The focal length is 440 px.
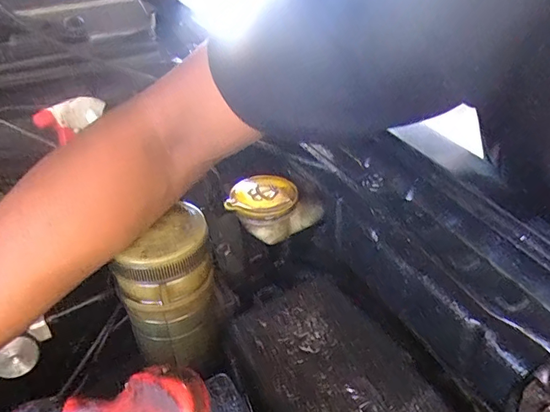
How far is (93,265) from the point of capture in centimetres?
29.2

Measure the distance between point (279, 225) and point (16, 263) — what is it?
205mm

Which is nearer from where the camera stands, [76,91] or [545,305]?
[545,305]

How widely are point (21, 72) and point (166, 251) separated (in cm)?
30.6

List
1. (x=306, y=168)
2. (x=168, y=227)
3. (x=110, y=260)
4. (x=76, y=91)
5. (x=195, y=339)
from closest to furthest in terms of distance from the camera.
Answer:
(x=110, y=260) → (x=168, y=227) → (x=195, y=339) → (x=306, y=168) → (x=76, y=91)

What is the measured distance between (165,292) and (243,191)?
0.114m

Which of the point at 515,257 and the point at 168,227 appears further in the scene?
the point at 168,227

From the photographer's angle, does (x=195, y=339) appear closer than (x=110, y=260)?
No

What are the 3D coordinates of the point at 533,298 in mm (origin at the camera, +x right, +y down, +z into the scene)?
(157, 56, 268)

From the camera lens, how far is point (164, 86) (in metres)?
0.300

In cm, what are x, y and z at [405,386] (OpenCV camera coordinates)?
(9.2, 12.8, 31.1)

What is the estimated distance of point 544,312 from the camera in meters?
0.262

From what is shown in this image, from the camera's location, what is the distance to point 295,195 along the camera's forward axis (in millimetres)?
392

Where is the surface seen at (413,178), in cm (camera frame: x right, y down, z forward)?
(10.8, -2.1, 34.5)

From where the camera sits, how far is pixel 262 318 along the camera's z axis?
0.367m

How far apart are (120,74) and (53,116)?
0.339 feet

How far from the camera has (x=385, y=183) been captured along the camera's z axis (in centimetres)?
35.6

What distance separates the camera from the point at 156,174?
30.9 centimetres

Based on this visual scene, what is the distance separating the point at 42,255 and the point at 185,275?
10.3 cm

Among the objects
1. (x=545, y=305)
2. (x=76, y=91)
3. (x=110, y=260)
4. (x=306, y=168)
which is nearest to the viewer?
(x=545, y=305)

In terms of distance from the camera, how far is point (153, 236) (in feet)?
1.066

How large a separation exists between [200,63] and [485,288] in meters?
0.235

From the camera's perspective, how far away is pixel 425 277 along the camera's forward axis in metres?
0.330
